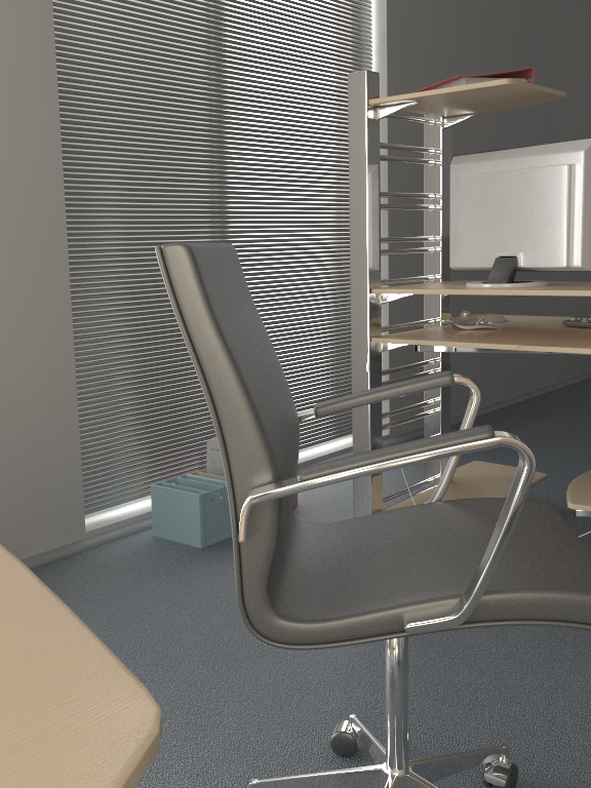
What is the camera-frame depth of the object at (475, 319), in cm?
311.1
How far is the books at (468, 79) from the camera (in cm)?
288.5
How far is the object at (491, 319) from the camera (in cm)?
337.5
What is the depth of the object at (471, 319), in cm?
321.7
